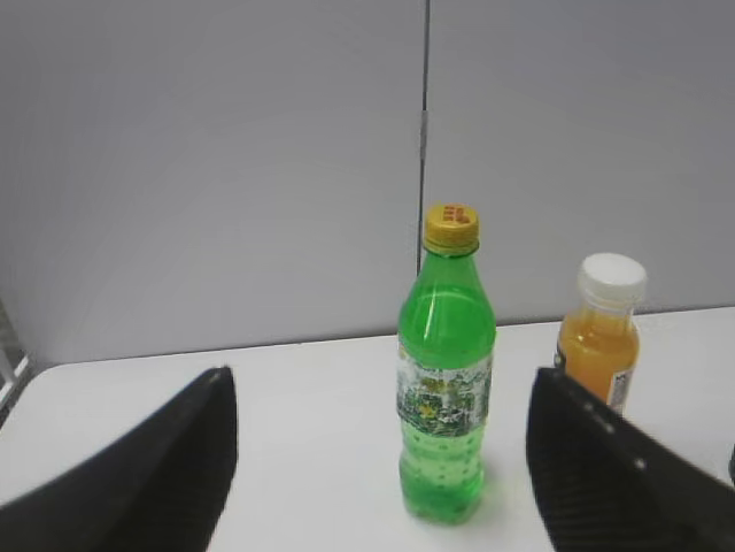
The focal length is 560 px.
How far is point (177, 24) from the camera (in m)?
0.442
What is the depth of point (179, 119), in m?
0.478
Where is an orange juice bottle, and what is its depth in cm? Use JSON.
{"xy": [600, 332], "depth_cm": 38.2}
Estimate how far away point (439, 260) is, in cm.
32.9
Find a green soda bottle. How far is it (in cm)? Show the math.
Position in the image: (447, 378)
Edges: (398, 362), (490, 366)
Apparent span = sqrt((490 - 398)**2 + (366 - 362)**2) = 92 px
Physical span ~ 5.9 cm
Distance = focal length * physical span / apparent span = 560 * 5.9 / 92 = 35.9 cm
